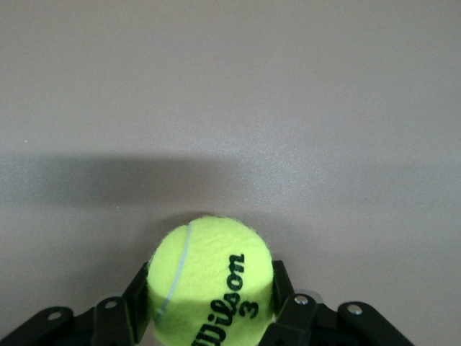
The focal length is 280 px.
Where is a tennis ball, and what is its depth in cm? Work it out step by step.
Position in the image: (210, 274)
Edges: (147, 281), (272, 281)
Size in pixels = 272 - 147 = 125 px
Real size: about 5.8 cm
Distance = focal length * real size / size in pixels = 280 * 5.8 / 125 = 13.0 cm
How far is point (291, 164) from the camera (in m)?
0.172
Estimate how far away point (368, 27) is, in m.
0.178
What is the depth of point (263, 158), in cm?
17.0
